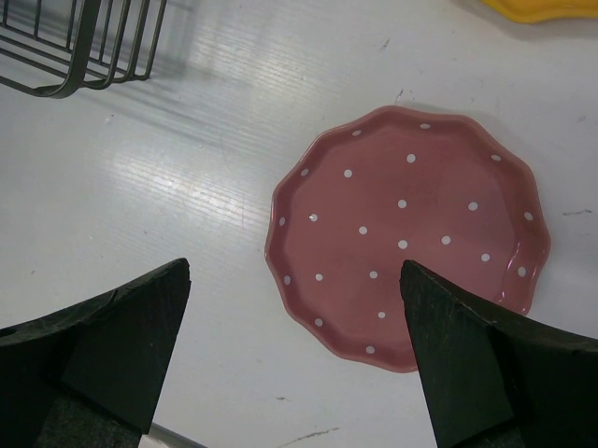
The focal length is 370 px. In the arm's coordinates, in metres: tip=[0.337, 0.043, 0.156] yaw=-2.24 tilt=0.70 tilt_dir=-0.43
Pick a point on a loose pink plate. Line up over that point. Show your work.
Loose pink plate: at (406, 238)
Where the gripper would land: (336, 210)
Error right in the image ~ 0.054 m
Error up in the image ~ -0.020 m
Image right, in the arm's axes = (cos(yaw), sin(yaw)) = (cos(-2.24), sin(-2.24)) = (-0.620, -0.784)
Image up, in the arm's axes = (-sin(yaw), cos(yaw)) = (0.784, -0.620)
Move = error right * image right + error up * image up = 0.054 * (-0.620, -0.784) + (-0.020) * (0.784, -0.620) = (-0.049, -0.030) m
New position = tip + move = (0.337, 0.043) + (-0.049, -0.030) = (0.288, 0.013) m
Distance to move = sqrt((-0.049)**2 + (-0.030)**2) = 0.057 m
Lined up to begin with (within 0.02 m)? 0.057 >= 0.02, so no
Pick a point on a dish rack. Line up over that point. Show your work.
Dish rack: at (85, 48)
Where the gripper would land: (336, 210)
Error right in the image ~ -0.118 m
Error up in the image ~ 0.098 m
Image right, in the arm's axes = (cos(yaw), sin(yaw)) = (cos(-2.24), sin(-2.24)) = (-0.620, -0.784)
Image up, in the arm's axes = (-sin(yaw), cos(yaw)) = (0.784, -0.620)
Move = error right * image right + error up * image up = -0.118 * (-0.620, -0.784) + 0.098 * (0.784, -0.620) = (0.150, 0.032) m
New position = tip + move = (0.337, 0.043) + (0.150, 0.032) = (0.487, 0.075) m
Distance to move = sqrt(0.150**2 + 0.032**2) = 0.153 m
Lined up to begin with (within 0.02 m)? 0.153 >= 0.02, so no
